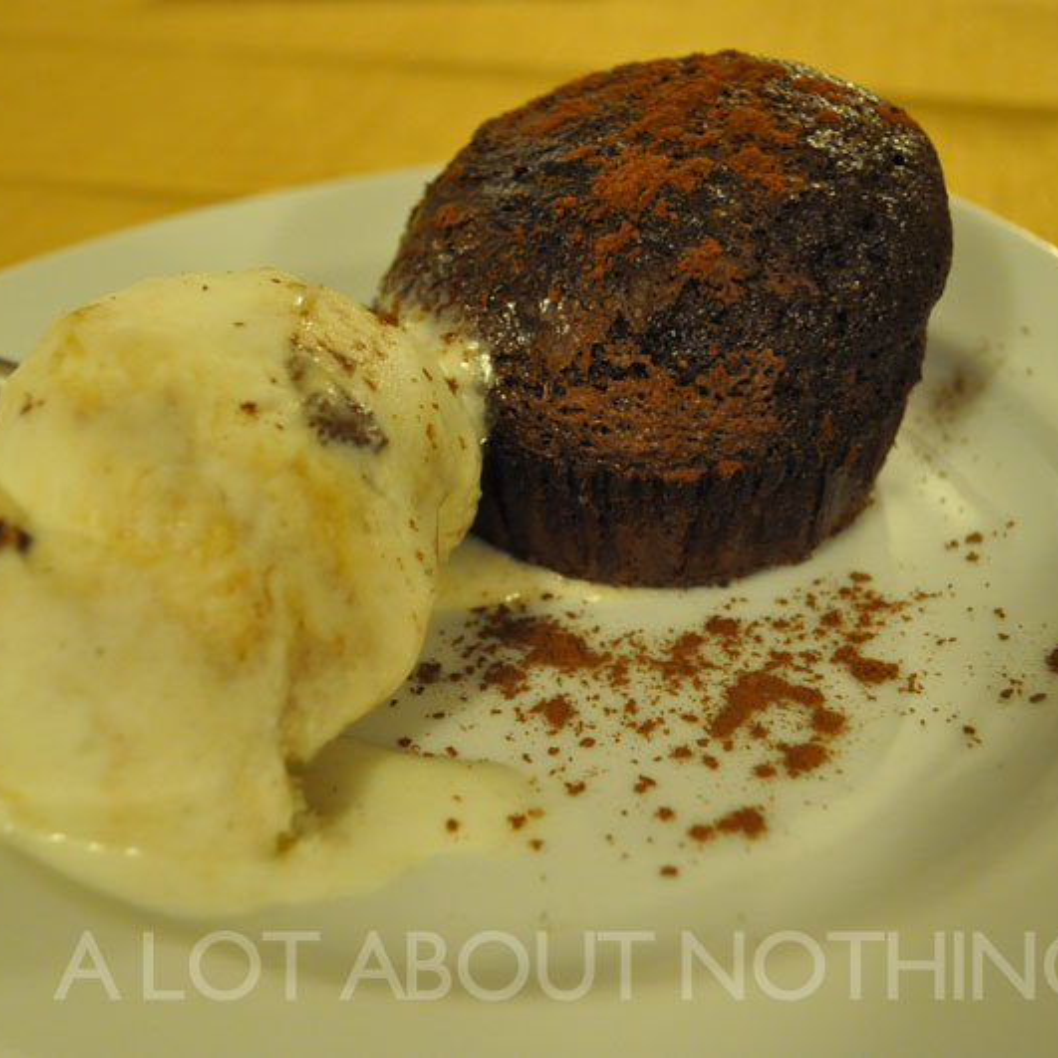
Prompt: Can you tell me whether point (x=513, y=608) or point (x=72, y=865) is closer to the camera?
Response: point (x=72, y=865)

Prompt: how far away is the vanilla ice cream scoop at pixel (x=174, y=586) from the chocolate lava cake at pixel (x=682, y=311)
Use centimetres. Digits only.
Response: 6.9

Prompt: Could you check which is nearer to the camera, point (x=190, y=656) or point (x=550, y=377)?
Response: point (x=190, y=656)

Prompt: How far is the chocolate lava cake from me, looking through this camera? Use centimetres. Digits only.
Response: 21.5

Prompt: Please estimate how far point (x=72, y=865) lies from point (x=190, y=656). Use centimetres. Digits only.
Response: 2.5

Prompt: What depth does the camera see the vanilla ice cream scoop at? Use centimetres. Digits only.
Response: 19.2

